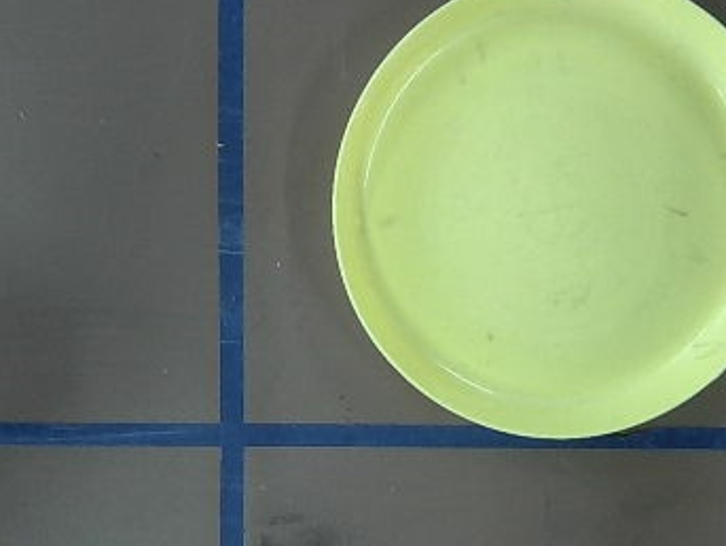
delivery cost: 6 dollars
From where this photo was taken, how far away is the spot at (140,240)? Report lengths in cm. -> 40.3cm
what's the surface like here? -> it's a dark grey surface with blue lines crossing it.
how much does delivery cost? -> delivery costs 6 dollars.
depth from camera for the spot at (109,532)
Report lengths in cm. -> 41.5cm
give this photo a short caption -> lime green plate on a taped surface
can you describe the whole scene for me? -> a round, yellow-green plate sits on a dark grey surface, partly cut off by the edge of the photo. blue lines cross on the surface to the lower left of it. the plate is empty apart from a few faint scuffs and marks.
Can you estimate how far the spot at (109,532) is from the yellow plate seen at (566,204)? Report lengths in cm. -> 23.7cm
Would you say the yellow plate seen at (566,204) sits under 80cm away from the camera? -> yes
